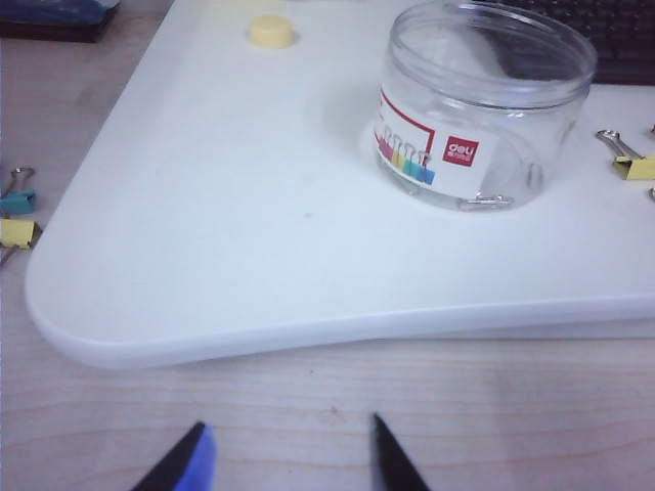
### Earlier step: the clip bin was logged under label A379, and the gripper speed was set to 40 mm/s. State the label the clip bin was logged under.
A379

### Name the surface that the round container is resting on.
The raised white board

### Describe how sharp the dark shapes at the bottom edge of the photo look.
They look blurry and out of focus.

### Depth estimate for the white worktop @ (236, 236), please. Report lengths in centimetres. Tell me briefly.
Somewhere near 21.3 centimeters.

### How do point (603, 184) and point (179, 409) compare, which is closer to the camera? Answer in a sentence.
Point (179, 409) is closer to the camera.

### How far is point (305, 304) away from the white worktop @ (236, 236), in centimetres? Tell me briefly.
4.9 centimeters

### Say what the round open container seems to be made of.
Clear plastic

